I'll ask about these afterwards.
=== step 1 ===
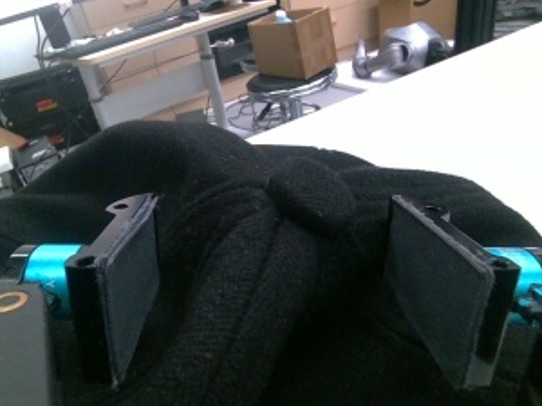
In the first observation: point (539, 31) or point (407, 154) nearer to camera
point (407, 154)
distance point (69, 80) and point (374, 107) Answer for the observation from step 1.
2.40 meters
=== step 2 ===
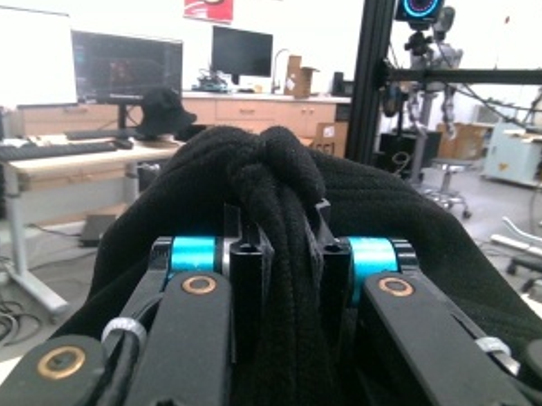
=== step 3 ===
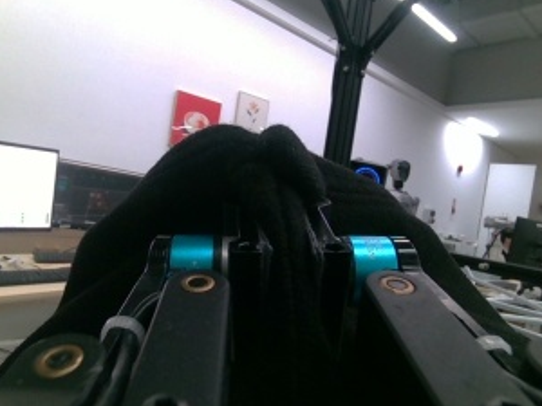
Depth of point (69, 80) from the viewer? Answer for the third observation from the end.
2.27 meters
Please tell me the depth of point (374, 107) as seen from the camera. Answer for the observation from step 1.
0.38 meters
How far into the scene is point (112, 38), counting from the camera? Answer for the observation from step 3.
2.93 meters
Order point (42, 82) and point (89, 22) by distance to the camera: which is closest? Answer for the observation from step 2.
point (42, 82)
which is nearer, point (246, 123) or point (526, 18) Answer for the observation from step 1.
point (246, 123)
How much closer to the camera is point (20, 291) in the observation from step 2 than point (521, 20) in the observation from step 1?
1.55 meters
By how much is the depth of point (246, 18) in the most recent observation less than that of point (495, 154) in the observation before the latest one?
0.94 meters
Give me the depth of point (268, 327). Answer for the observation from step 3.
0.08 meters
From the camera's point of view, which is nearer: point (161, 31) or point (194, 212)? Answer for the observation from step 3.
point (194, 212)
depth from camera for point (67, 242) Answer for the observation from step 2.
2.14 meters
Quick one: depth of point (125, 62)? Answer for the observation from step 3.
3.01 meters
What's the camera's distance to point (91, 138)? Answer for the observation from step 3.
2.90 meters
